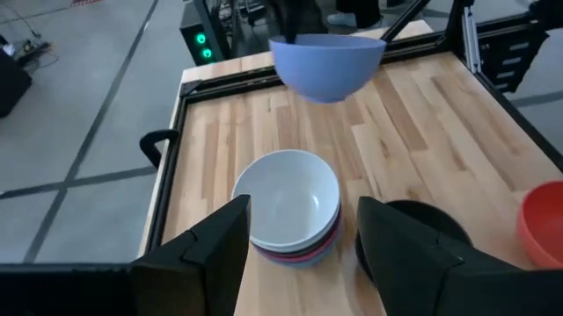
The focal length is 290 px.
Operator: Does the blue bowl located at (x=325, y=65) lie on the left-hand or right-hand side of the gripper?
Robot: right
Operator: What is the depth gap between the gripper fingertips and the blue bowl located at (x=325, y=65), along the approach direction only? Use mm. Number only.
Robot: 254
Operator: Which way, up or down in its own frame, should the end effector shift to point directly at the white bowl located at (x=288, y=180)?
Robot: down
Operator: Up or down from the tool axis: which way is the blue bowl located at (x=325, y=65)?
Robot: up
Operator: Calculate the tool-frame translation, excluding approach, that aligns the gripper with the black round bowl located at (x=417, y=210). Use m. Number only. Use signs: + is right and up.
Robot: [+0.19, -0.16]
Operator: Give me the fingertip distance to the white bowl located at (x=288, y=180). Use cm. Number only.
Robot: 35
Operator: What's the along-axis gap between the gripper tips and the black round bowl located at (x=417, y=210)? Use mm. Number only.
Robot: 278
